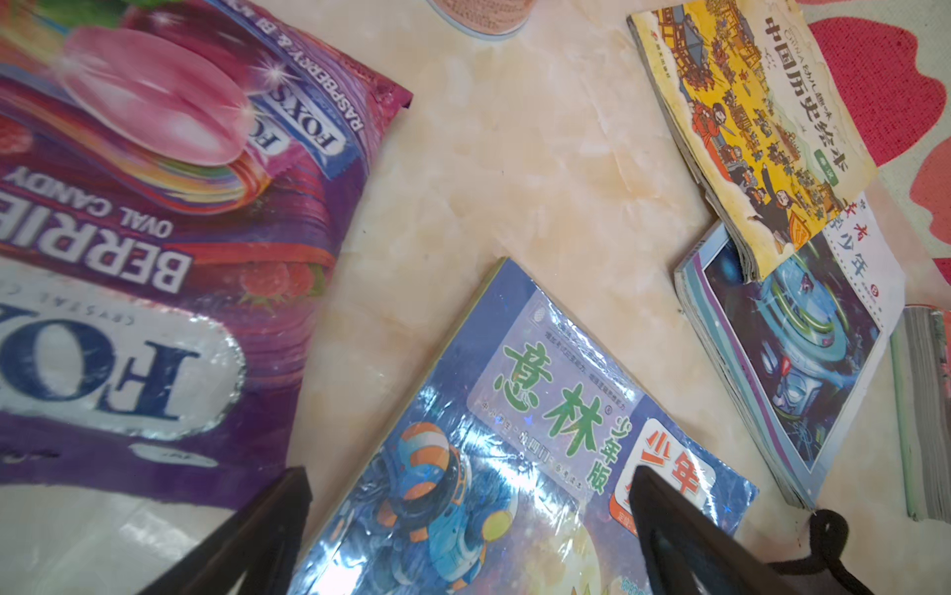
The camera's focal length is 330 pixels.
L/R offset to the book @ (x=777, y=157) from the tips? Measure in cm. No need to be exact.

24 to the right

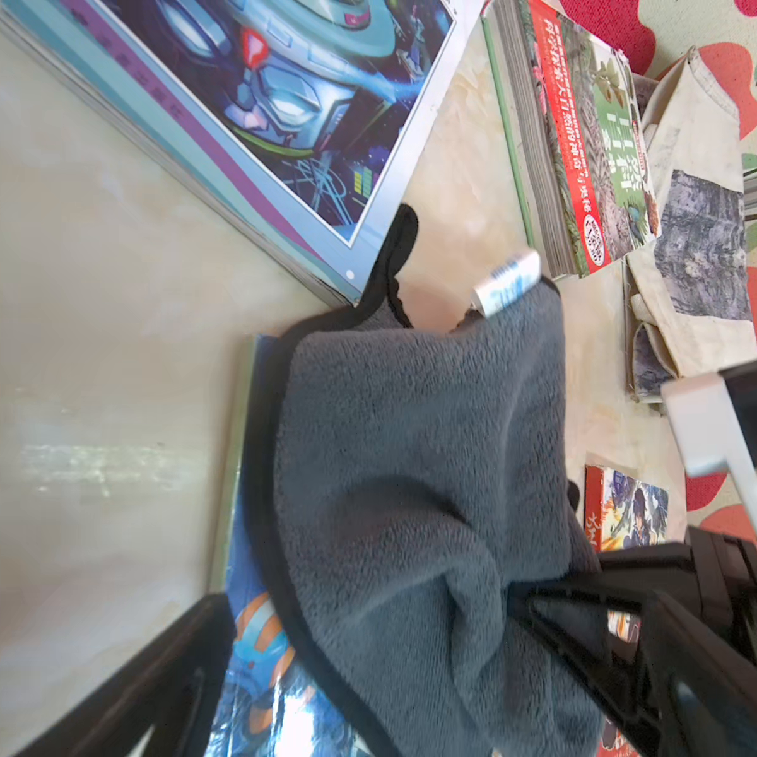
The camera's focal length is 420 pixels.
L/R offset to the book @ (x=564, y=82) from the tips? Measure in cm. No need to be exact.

9 to the right

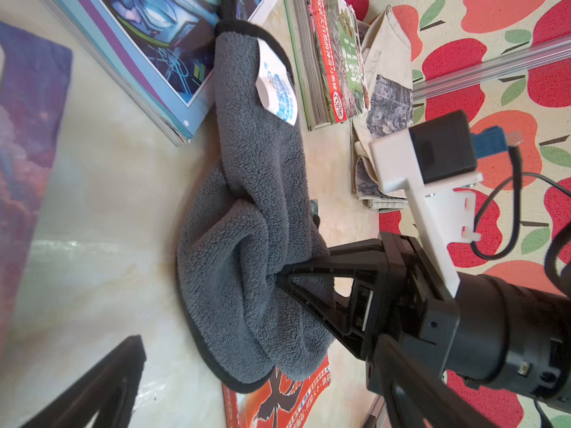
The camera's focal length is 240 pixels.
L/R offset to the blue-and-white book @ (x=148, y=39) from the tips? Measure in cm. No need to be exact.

7 to the left

